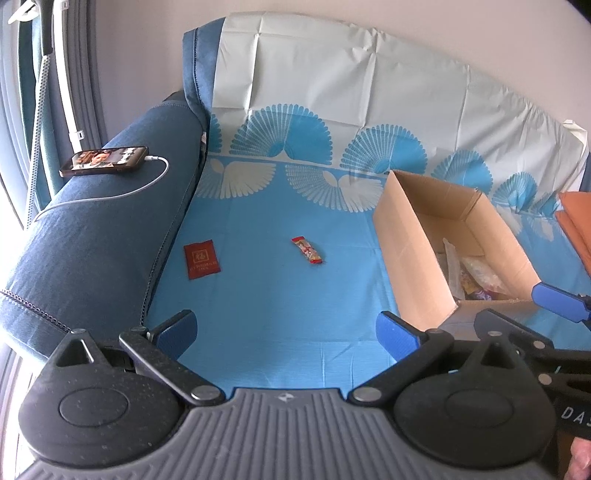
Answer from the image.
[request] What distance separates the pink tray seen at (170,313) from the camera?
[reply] I can't find the pink tray in this picture.
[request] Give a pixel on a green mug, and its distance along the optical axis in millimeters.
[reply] There isn't a green mug in this view.
[request] Estimate the distance from the camera to the spot at (251,318).
[reply] around 423 millimeters
[request] Tell which is farther away: the spot at (286,69) or the flat red packet seen at (201,259).
[reply] the spot at (286,69)
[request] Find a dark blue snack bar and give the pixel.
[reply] I can't find the dark blue snack bar in this picture.
